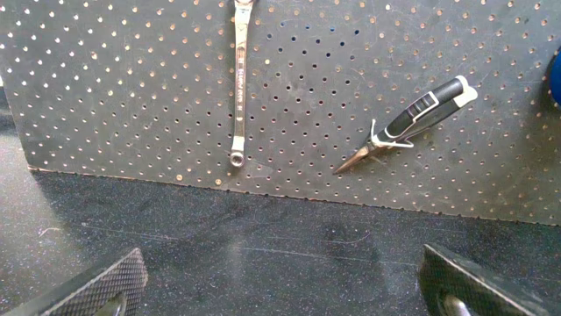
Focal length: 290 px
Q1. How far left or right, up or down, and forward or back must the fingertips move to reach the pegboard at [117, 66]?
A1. Left by 195 millimetres, up by 25 millimetres, forward by 251 millimetres

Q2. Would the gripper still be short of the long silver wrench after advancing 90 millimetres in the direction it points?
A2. Yes

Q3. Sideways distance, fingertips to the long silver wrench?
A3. Left by 60 millimetres

